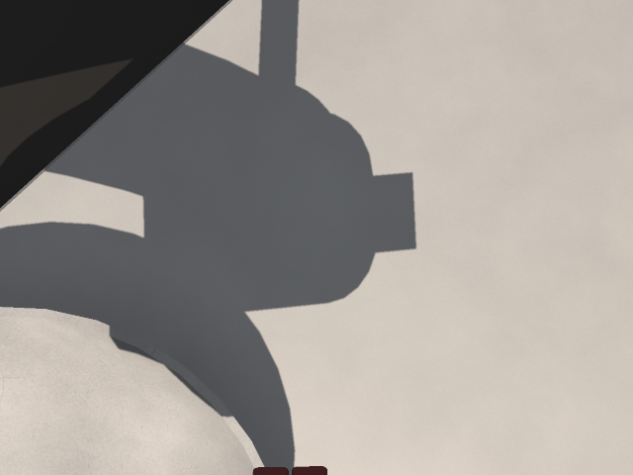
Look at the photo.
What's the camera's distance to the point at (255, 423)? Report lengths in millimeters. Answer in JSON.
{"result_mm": 206}

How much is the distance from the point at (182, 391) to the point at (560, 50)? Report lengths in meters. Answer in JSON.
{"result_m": 0.213}

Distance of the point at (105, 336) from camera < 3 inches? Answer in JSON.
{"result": false}

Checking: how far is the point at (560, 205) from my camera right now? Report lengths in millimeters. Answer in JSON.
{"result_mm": 225}

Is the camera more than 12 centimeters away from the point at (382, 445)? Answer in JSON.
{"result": true}

